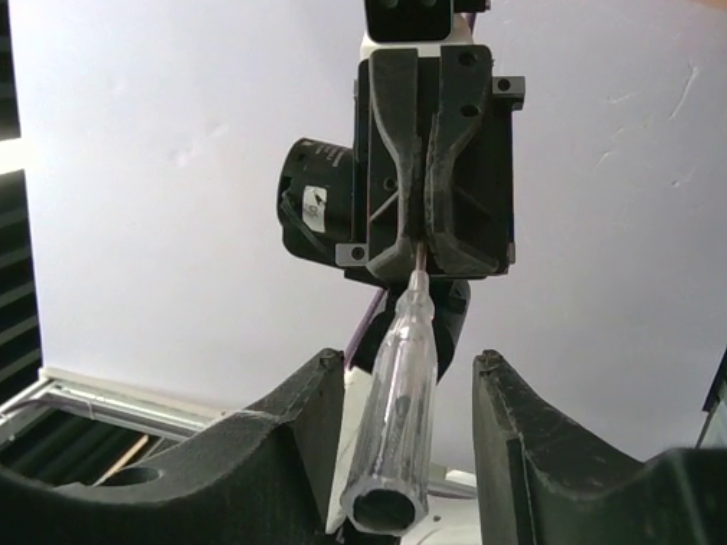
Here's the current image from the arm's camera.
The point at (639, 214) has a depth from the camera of 67.1 cm.
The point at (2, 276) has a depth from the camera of 269.7 cm.
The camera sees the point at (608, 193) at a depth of 67.3 cm.
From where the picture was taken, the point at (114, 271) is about 90.4 cm away.
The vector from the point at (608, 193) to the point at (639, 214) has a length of 4.4 cm.
